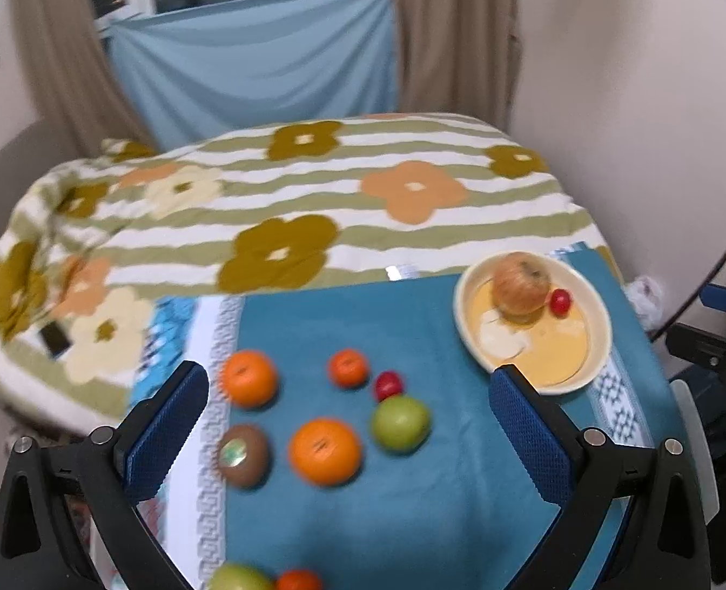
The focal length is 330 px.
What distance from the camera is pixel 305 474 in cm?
24.4

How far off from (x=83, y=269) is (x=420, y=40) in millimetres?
1473

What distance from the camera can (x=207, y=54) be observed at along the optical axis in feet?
3.450

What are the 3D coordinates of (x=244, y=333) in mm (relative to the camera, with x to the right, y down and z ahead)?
(-139, 47, 374)

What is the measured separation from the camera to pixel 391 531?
0.777ft

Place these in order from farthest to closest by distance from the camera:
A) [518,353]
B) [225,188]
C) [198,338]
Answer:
[225,188]
[198,338]
[518,353]

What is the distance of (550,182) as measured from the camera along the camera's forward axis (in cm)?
82.6

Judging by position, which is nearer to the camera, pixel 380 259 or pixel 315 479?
pixel 315 479

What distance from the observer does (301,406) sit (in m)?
0.318

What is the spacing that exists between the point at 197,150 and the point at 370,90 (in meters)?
0.843

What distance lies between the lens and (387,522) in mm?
242

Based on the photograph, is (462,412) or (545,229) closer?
(462,412)

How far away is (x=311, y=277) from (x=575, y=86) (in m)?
1.078

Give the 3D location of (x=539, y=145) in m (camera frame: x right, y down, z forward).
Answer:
(0.730, -0.596, 1.122)

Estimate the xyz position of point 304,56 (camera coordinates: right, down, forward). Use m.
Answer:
(-0.250, -1.039, 1.168)

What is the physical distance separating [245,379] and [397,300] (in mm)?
202

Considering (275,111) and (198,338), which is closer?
(198,338)

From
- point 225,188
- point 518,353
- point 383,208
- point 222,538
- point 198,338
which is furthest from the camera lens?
point 225,188

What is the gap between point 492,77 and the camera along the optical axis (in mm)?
1189

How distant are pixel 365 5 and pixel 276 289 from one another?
128.7cm

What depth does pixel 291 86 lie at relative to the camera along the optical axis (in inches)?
49.89

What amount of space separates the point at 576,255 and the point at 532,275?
0.588ft

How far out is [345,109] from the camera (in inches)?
55.42
